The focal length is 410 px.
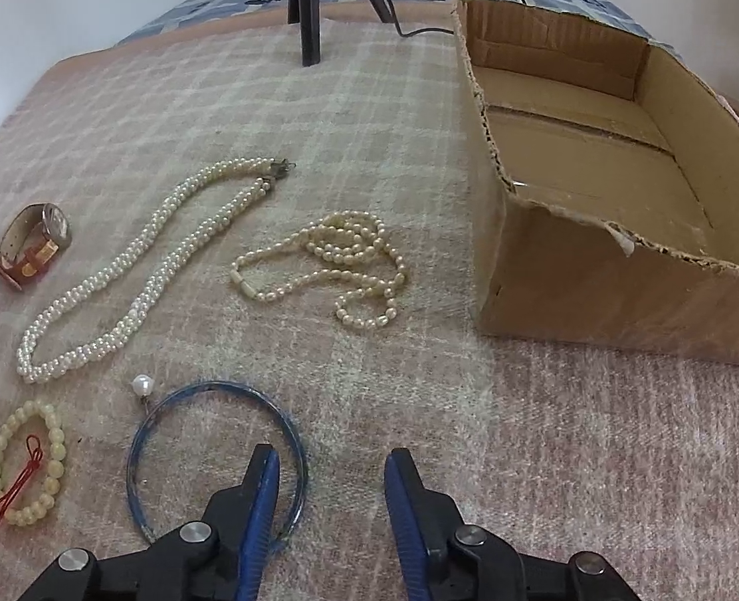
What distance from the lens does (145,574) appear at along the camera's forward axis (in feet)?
0.175

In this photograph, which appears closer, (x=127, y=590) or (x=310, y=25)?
(x=127, y=590)

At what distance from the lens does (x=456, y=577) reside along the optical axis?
0.064m

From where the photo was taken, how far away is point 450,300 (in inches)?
6.25

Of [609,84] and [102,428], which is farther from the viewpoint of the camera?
[609,84]

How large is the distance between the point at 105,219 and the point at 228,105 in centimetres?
12.5

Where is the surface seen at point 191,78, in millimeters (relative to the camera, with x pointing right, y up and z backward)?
(-156, 212, -313)

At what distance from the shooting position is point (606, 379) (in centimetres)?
13.7

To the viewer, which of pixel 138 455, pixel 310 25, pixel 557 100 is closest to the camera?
pixel 138 455

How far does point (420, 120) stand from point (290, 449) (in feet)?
0.660

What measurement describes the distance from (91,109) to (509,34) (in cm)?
39.0

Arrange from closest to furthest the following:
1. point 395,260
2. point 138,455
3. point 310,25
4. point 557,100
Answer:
point 138,455
point 395,260
point 557,100
point 310,25

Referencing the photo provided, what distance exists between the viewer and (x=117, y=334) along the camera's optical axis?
0.496 ft

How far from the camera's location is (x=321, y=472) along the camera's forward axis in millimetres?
124

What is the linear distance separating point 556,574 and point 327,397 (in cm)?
9.5

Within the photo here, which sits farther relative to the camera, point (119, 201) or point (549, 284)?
point (119, 201)

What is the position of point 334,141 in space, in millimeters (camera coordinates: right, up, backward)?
(-18, 93, -225)

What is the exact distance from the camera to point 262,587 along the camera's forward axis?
0.336 ft

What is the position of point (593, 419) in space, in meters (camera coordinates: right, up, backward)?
(0.082, -0.040, -0.129)

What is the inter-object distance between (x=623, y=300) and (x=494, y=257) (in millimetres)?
44

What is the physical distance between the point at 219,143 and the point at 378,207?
0.121 metres

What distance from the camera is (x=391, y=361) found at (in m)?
0.145

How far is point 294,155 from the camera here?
219mm
